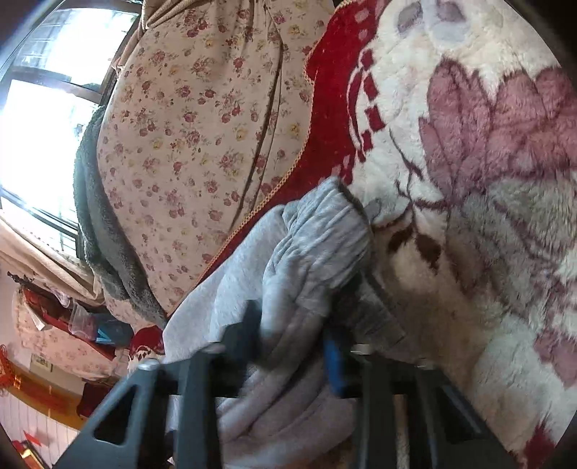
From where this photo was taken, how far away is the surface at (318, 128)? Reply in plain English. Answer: Roughly 28.8 centimetres from the viewpoint.
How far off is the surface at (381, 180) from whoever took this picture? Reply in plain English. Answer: Estimated at 19.3 centimetres.
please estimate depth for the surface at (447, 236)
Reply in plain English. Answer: Looks like 12.0 centimetres.
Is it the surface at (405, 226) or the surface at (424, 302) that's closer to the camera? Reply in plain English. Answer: The surface at (424, 302) is in front.
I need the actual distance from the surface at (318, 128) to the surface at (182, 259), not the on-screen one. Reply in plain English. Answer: 44.0 centimetres or so.
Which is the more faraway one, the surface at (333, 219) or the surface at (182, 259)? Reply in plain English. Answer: The surface at (182, 259), it's more distant.
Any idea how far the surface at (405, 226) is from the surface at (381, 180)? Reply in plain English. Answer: I'd say 6.1 centimetres.
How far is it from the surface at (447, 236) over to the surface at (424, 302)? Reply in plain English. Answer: I get 4.7 centimetres.
